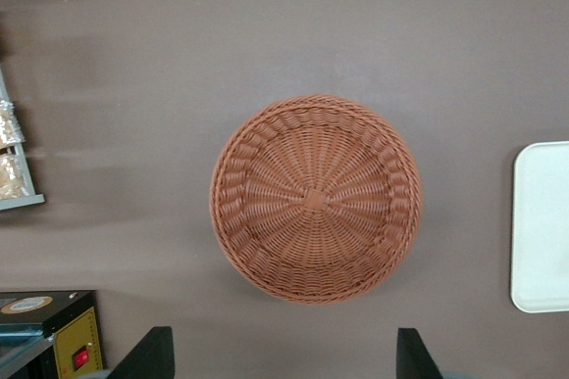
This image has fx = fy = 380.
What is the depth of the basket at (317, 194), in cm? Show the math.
Real size ~ 29.0 cm
Opposite edges: (210, 199), (421, 199)
Apparent size = 421 - 210 = 211 px
Depth = focal length * real size / apparent size = 380 * 29.0 / 211 = 52.2 cm
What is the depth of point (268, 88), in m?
0.555
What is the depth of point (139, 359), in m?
0.121
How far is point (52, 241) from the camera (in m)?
0.602
